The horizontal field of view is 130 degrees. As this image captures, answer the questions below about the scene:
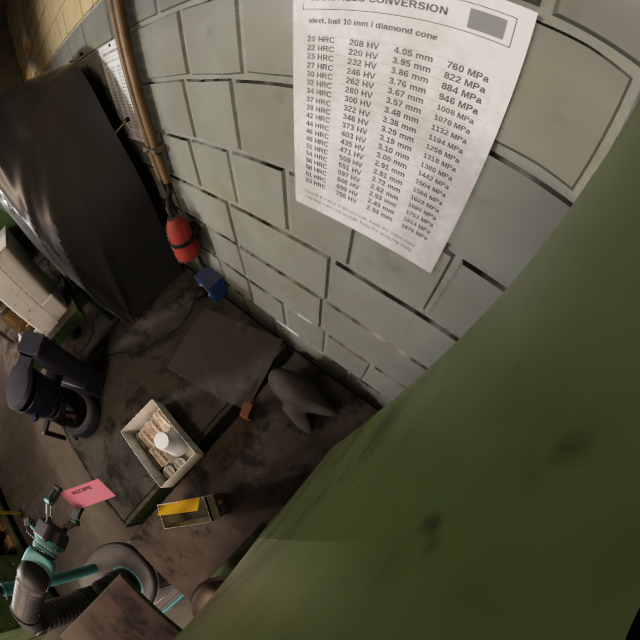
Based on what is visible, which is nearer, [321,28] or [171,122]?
[321,28]

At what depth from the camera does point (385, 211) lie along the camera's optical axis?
0.966 feet

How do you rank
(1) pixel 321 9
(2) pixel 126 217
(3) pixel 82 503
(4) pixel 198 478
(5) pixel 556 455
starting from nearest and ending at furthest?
(5) pixel 556 455
(1) pixel 321 9
(3) pixel 82 503
(2) pixel 126 217
(4) pixel 198 478

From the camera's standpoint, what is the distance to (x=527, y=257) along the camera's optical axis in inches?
8.47

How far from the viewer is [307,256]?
465 mm

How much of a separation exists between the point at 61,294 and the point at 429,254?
1.088m

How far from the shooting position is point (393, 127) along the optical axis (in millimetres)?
211

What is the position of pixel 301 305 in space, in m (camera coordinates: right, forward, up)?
(-0.041, 0.620, 0.032)

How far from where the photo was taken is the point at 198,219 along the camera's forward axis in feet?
2.156

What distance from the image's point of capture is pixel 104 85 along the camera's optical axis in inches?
16.49

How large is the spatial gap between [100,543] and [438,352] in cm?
210.0

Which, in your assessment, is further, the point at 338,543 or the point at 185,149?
the point at 185,149

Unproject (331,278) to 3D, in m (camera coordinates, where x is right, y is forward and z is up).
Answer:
(0.020, 0.478, 0.071)

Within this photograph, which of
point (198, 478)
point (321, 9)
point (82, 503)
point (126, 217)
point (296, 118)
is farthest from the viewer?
point (198, 478)

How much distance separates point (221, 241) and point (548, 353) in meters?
0.712

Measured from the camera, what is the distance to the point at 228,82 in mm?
266

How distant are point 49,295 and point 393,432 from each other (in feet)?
3.249

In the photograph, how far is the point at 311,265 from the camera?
478mm

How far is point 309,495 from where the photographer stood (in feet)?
0.736

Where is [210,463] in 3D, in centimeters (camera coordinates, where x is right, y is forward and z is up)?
(-29.5, 65.0, -38.6)

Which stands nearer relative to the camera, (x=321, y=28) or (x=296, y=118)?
(x=321, y=28)

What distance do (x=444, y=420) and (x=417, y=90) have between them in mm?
247

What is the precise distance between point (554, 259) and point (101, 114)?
862 mm
